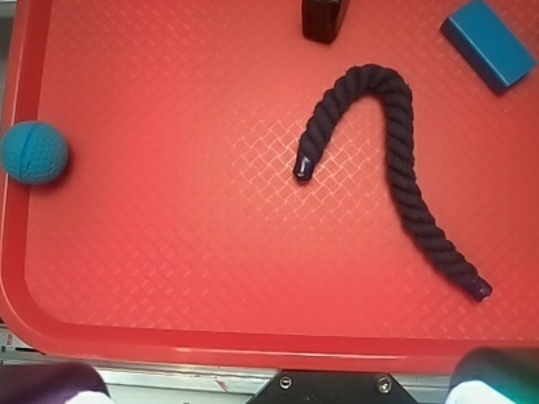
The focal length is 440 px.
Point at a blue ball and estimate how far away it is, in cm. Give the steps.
Position in the image: (34, 154)
Edges: (0, 153), (68, 153)
Size in the image = 68 - 0 = 68 px
Real size: about 4.1 cm
Distance = focal length * real size / size in the image = 440 * 4.1 / 68 = 26.5 cm
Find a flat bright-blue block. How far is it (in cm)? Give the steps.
Position in the image: (488, 43)
Edges: (458, 10), (519, 80)
Size in the image = sqrt((519 - 458)^2 + (80 - 10)^2) = 93 px
Real size: about 6.2 cm
Distance = focal length * real size / size in the image = 440 * 6.2 / 93 = 29.3 cm
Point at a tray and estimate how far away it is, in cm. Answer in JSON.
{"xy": [198, 292], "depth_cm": 28.6}
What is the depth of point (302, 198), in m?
0.290
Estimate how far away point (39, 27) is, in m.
0.299
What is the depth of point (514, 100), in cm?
29.2
